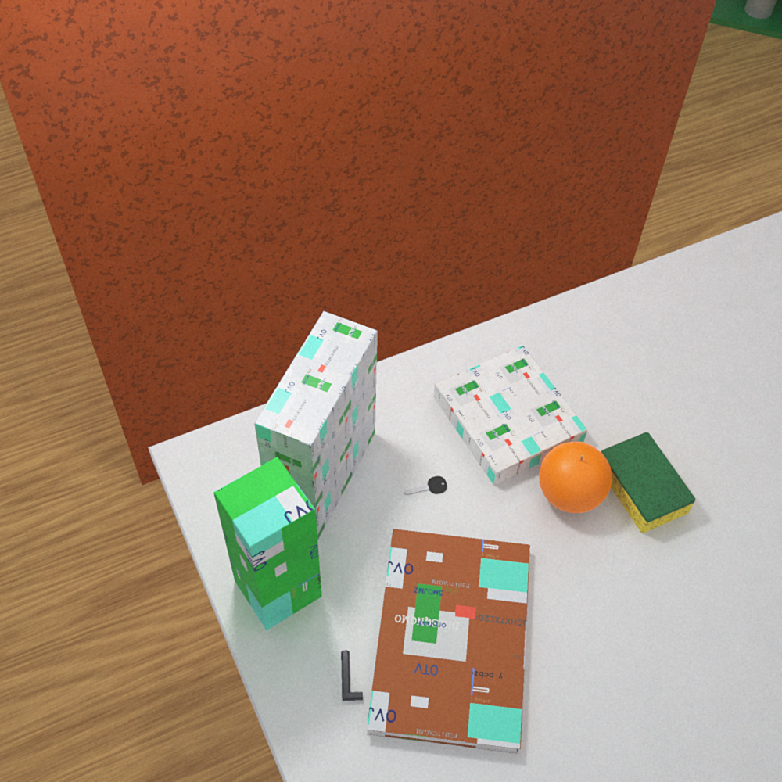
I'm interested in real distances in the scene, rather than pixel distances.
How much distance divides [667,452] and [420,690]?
16.77 inches

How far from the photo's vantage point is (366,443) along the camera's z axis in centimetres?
123.1

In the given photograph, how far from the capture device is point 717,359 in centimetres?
133.4

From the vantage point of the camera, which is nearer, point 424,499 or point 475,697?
point 475,697

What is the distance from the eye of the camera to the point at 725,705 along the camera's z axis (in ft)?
3.538

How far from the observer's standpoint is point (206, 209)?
1.462 m

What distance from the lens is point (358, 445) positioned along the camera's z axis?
1.196 metres

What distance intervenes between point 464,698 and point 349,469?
28.8 cm

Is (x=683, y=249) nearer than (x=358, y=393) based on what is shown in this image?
No

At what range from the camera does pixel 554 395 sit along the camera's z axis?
126.0 centimetres

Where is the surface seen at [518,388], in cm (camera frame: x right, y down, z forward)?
(15.4, -0.3, 126.4)

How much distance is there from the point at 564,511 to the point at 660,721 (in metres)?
0.244

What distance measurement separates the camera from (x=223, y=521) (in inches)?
39.92

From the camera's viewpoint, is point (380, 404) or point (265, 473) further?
point (380, 404)

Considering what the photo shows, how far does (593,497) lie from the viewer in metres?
1.153

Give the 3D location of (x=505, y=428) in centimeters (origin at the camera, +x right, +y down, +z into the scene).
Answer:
(13.5, 4.4, 123.1)

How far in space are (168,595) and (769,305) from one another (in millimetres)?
1088
